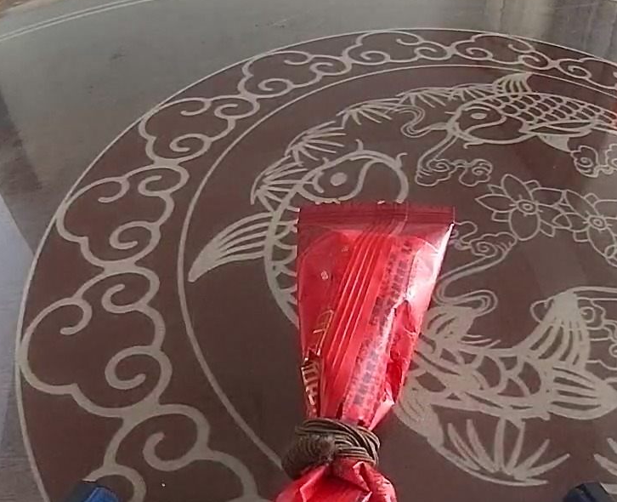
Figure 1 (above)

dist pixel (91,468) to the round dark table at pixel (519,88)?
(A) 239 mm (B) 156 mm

(A)

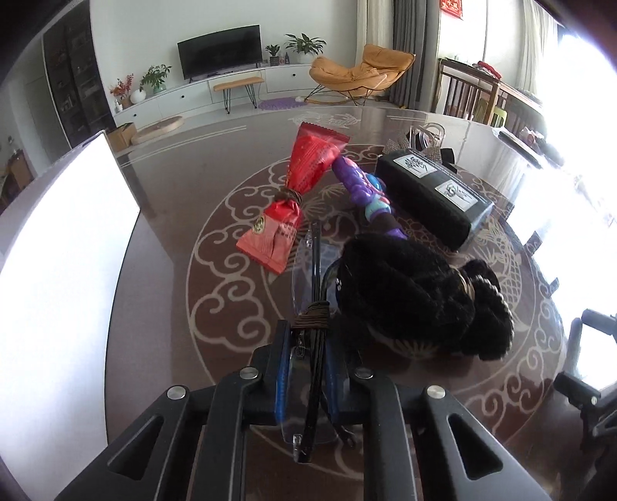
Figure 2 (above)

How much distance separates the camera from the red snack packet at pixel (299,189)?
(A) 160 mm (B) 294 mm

(A)

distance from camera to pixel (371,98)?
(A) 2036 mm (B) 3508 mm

(A)

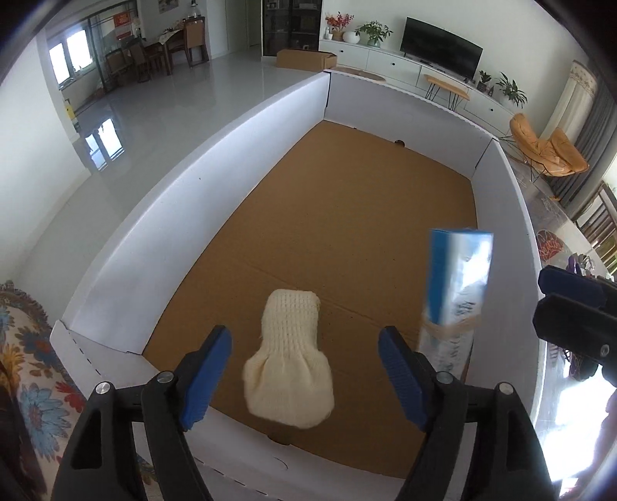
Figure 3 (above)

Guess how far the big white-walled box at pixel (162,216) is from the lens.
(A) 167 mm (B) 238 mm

(A)

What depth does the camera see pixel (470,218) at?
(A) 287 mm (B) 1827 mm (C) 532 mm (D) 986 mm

(A)

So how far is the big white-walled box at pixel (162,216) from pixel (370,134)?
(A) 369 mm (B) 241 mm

(A)

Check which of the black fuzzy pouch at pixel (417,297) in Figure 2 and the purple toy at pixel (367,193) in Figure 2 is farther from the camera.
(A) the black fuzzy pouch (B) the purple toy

(B)

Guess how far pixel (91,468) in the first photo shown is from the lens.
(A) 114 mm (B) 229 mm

(A)

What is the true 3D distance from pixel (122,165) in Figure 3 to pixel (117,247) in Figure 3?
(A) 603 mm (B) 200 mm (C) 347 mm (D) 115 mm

(C)

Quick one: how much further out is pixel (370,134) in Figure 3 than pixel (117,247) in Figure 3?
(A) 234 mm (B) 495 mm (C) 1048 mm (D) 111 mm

(A)

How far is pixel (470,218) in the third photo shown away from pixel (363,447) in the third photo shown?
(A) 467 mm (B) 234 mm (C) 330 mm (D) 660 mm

(C)

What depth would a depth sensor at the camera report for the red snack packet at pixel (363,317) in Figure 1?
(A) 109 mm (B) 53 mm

(A)

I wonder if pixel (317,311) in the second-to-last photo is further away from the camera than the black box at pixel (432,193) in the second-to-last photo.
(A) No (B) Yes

(A)

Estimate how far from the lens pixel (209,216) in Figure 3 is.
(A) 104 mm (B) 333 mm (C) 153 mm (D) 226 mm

(D)

